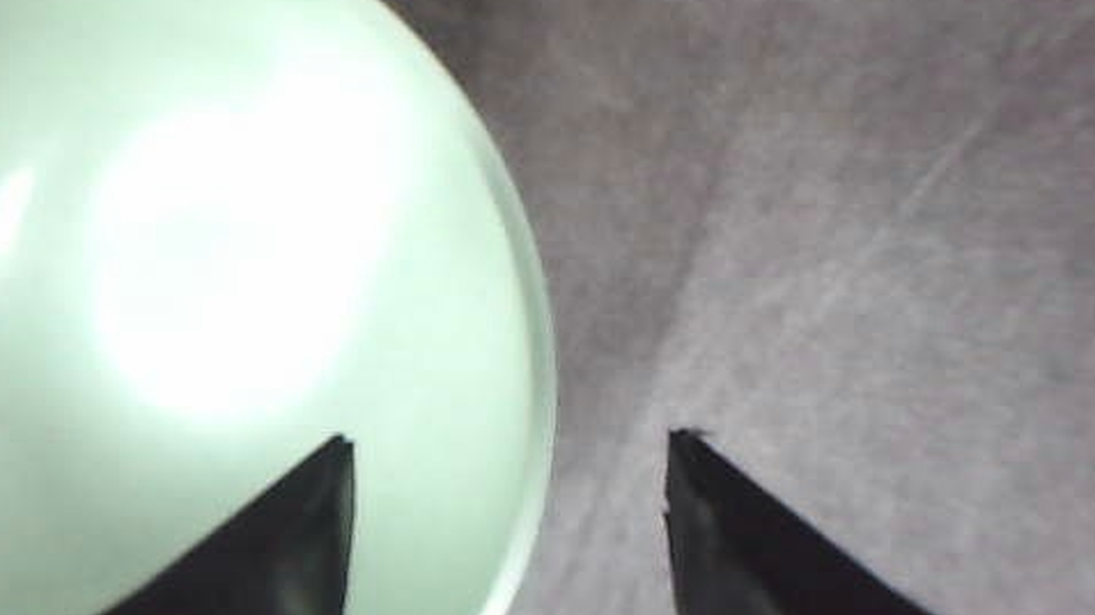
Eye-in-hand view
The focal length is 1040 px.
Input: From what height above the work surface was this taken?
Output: About 188 mm.
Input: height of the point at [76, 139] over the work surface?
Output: About 0 mm.
